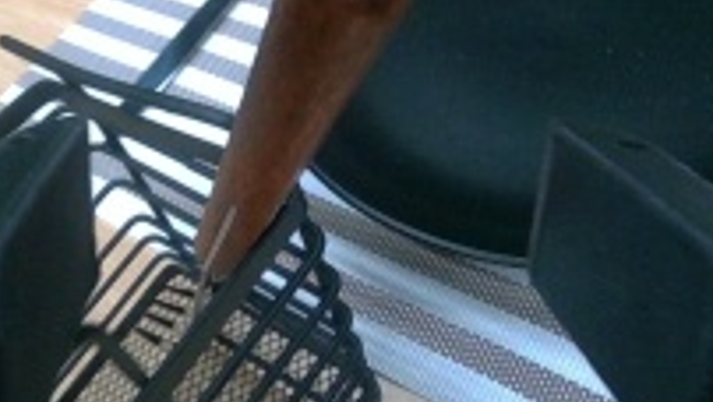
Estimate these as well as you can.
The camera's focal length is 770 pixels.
Prompt: Which has the larger depth value, the point at (358, 171) or the point at (248, 37)?
Response: Probably the point at (248, 37).

Prompt: The point at (75, 22) or the point at (107, 400), farther from camera?
Response: Probably the point at (75, 22).

Prompt: From this vantage point, how far off is the point at (174, 266), in centimetres? No need to be exact.
Response: Depth: 27cm.

Prompt: Tell me the distance between the camera and the point at (485, 350). (Unit: centimetres) No need to be exact.
Response: Looks like 25cm.

Prompt: At what distance from the camera does the point at (164, 269) appear, in centimetres? No need to be exact.
Response: 27cm from the camera.

